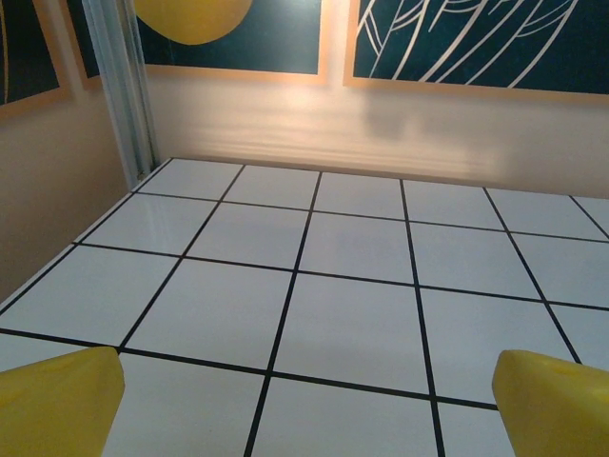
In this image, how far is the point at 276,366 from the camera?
238 mm

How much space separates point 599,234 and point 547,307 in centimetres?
15.4

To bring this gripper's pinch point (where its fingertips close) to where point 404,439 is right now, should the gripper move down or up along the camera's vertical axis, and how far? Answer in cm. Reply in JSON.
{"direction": "down", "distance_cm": 7.9}

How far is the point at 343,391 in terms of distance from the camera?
8.83 inches

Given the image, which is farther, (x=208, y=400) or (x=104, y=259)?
(x=104, y=259)

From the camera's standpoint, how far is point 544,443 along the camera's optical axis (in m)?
0.076

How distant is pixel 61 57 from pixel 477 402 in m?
0.471

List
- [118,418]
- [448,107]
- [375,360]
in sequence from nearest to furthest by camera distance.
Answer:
[118,418] < [375,360] < [448,107]

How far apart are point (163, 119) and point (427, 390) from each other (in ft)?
1.476

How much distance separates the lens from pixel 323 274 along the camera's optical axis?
0.314 meters

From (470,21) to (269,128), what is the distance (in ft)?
0.831

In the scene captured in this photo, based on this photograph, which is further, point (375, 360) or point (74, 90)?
point (74, 90)

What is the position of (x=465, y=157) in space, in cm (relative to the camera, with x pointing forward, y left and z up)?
(46.6, -20.3, 9.1)

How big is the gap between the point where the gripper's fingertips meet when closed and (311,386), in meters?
0.146

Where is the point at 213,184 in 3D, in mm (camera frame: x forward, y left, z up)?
(442, 105, 54)

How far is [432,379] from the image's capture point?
0.233 metres

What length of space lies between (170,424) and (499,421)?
18.4 centimetres

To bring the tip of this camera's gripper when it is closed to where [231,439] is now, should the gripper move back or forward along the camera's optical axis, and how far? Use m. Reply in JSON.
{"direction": "forward", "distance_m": 0.105}

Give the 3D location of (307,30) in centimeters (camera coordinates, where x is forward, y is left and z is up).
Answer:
(42.0, -0.6, 22.4)

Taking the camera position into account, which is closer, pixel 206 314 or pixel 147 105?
pixel 206 314

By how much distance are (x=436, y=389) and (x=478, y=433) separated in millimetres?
31

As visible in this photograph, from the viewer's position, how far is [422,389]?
227 mm

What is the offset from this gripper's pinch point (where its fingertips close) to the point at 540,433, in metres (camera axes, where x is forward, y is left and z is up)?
(-0.016, -0.048, -0.008)

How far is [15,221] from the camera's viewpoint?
0.330 metres

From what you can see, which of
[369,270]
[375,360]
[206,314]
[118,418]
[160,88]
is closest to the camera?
[118,418]

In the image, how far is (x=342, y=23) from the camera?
411mm

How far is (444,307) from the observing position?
28.6cm
